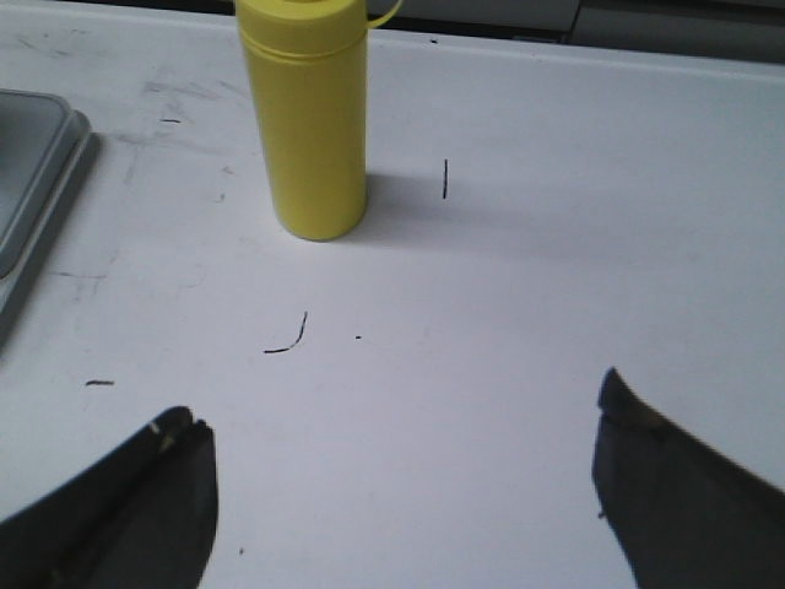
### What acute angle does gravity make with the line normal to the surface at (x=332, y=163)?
87 deg

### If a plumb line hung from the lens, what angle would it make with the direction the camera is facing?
32 deg

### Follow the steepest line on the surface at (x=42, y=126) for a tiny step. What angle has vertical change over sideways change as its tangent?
3 deg

